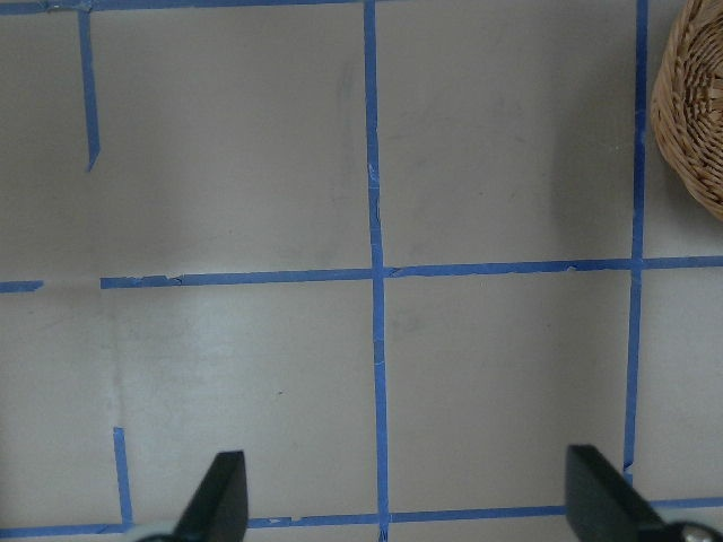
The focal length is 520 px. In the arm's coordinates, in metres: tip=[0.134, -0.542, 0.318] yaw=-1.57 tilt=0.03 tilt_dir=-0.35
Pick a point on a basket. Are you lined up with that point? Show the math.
Basket: pixel (691, 34)
Going straight down, the gripper lands at: (375, 311)
Gap right in the picture ≈ 0.238 m
Gap up in the picture ≈ 0.216 m
Picture right, in the arm's axes = (cos(yaw), sin(yaw)) = (cos(-1.57), sin(-1.57)) = (0.001, -1.000)
Picture up, in the arm's axes = (-sin(yaw), cos(yaw)) = (1.000, 0.001)
Move = gap right × picture right + gap up × picture up = 0.238 × (0.001, -1.000) + 0.216 × (1.000, 0.001) = (0.216, -0.238) m
New position = tip + move = (0.134, -0.542) + (0.216, -0.238) = (0.350, -0.780) m
Length of the move = √(0.216² + (-0.238)²) = 0.321 m
Lined up (within 0.02 m)? 0.321 ≥ 0.02, so no
